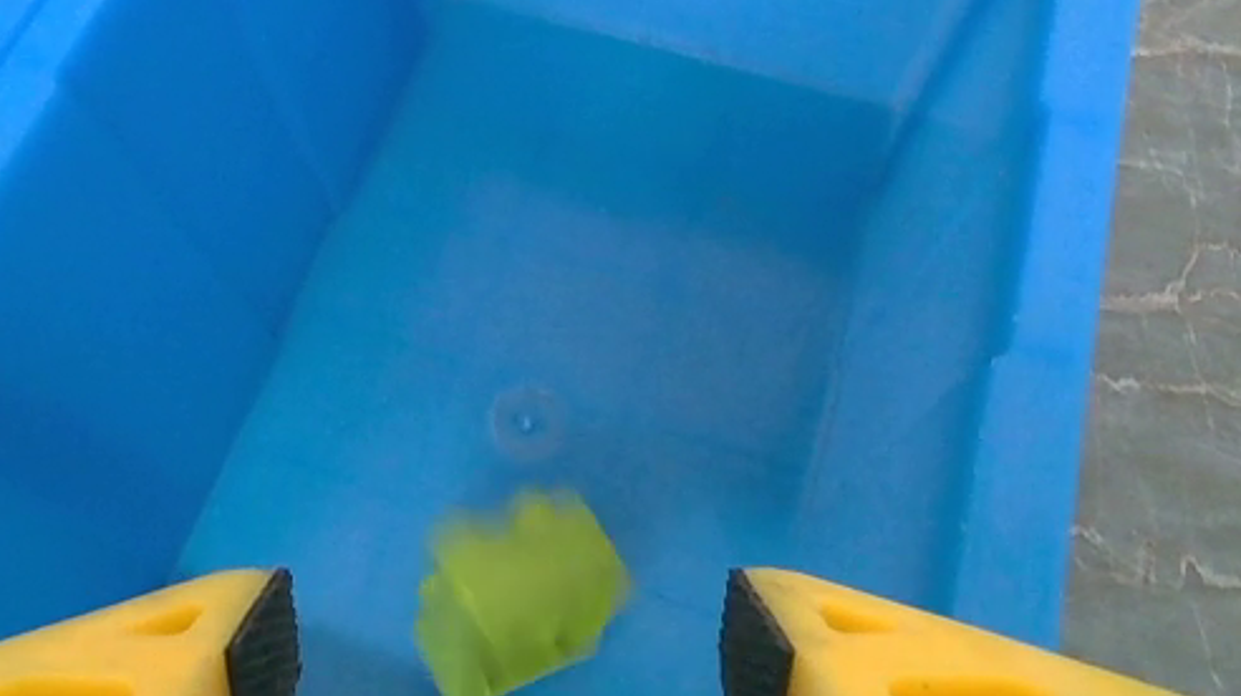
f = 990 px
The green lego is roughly 41 mm across.
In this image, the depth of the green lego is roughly 181 mm.
